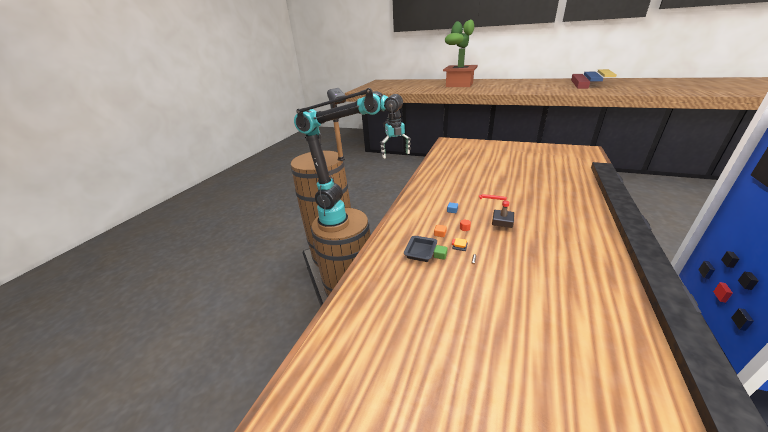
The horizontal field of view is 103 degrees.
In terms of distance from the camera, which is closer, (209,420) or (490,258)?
(490,258)

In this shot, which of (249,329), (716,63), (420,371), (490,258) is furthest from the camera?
(716,63)

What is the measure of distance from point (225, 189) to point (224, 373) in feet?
9.56

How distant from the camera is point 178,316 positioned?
233.4 cm

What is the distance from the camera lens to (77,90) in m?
3.07

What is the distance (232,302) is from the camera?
7.952 ft

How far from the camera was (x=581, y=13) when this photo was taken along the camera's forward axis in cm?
416.1

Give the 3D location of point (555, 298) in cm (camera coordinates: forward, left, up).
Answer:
(125.3, -70.1, -33.7)

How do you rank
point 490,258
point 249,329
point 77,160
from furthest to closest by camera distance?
point 77,160
point 249,329
point 490,258

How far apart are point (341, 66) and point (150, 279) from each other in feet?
15.65

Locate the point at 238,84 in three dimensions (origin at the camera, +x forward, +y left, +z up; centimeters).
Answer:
(485.5, 230.4, 208.2)

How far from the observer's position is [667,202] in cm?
327.9

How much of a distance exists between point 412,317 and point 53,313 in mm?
3024

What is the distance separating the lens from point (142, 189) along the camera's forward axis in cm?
376.0

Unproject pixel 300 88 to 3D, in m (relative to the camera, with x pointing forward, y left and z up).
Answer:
(6.288, 1.712, 2.615)

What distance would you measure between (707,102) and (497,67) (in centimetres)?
262.4

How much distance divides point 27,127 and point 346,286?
3554 millimetres

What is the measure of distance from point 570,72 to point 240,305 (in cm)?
533.8

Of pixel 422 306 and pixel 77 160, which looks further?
pixel 77 160

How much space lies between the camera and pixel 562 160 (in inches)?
95.12

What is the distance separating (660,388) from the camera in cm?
93.4

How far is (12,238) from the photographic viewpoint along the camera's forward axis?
9.169 feet

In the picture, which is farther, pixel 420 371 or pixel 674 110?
pixel 674 110
